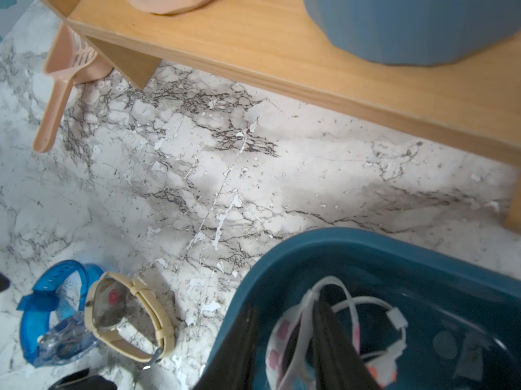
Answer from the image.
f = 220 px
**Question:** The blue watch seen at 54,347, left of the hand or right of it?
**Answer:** Left, as far as I can tell.

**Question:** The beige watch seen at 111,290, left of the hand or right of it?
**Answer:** Left, as far as I can tell.

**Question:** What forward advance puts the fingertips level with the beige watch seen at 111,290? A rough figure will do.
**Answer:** The beige watch seen at 111,290: 6 cm.

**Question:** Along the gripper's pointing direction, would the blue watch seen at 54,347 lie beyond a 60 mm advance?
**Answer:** No.

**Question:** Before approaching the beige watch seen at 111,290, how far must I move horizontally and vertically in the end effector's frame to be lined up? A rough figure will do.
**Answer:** Move 13 cm left and 5 cm down.

